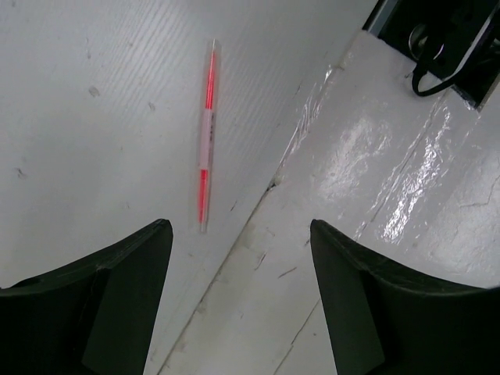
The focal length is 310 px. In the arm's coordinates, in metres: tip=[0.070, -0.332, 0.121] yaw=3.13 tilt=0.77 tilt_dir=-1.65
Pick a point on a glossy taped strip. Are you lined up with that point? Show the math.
Glossy taped strip: at (375, 180)
Going straight down, the gripper lands at: (236, 195)
Error right in the image ≈ 0.118 m
Error up in the image ≈ 0.012 m
Image right, in the arm's axes = (cos(yaw), sin(yaw)) = (cos(3.13), sin(3.13)) = (-1.000, 0.012)
Image up, in the arm's axes = (-sin(yaw), cos(yaw)) = (-0.012, -1.000)
Move = error right × image right + error up × image up = 0.118 × (-1.000, 0.012) + 0.012 × (-0.012, -1.000) = (-0.118, -0.011) m
New position = tip + move = (0.070, -0.332) + (-0.118, -0.011) = (-0.048, -0.343) m
Distance to move = √((-0.118)² + (-0.011)²) = 0.119 m
Lined up (within 0.02 m)? 0.119 ≥ 0.02, so no
